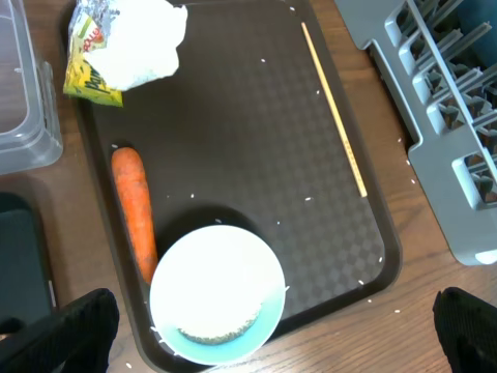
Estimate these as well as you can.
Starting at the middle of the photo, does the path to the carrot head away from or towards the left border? towards
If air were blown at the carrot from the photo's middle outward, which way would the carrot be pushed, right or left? left
